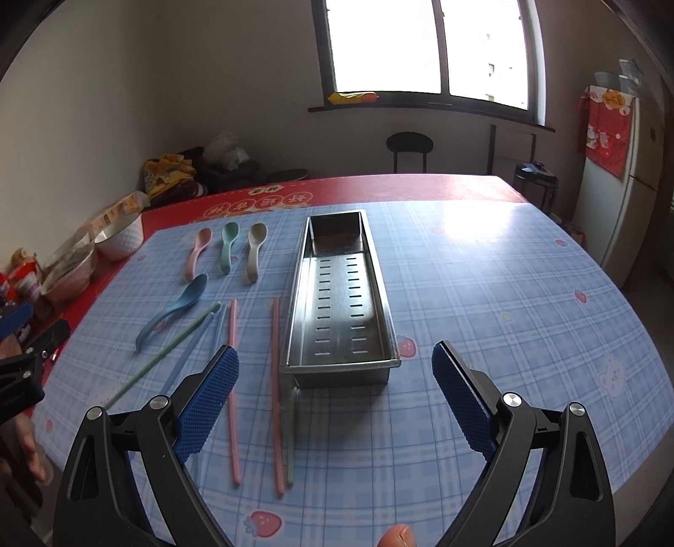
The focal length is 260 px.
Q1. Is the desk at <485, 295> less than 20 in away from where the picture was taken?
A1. yes

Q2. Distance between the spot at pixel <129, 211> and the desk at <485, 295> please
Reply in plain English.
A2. Roughly 41.6 in in a straight line.

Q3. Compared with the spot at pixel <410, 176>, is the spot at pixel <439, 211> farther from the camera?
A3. no

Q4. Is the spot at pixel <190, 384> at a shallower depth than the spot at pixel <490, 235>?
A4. yes

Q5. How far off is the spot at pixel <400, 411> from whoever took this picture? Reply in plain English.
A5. Depth: 7.7 in.

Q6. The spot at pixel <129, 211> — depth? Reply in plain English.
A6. Around 27.9 in.

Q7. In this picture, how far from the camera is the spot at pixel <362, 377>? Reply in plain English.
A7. The depth is 8.3 in.

